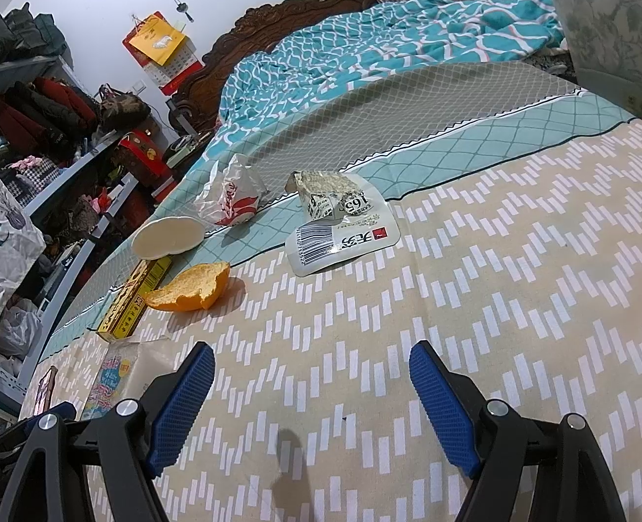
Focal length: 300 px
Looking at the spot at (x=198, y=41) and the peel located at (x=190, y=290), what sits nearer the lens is the peel located at (x=190, y=290).
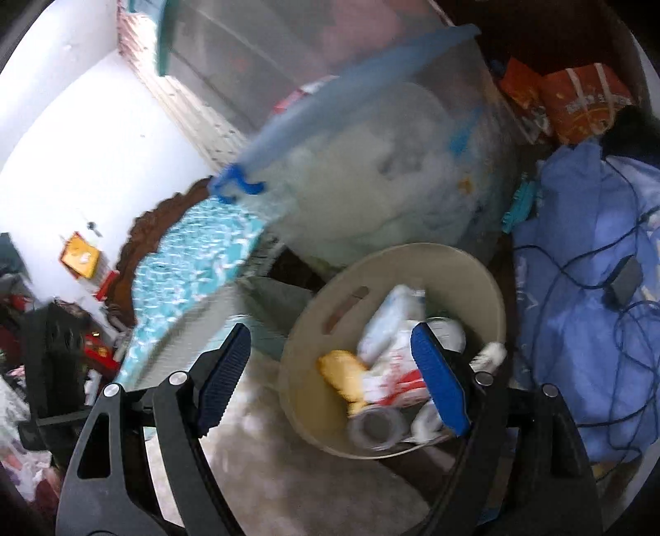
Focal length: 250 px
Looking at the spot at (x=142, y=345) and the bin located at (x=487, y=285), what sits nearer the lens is the bin located at (x=487, y=285).
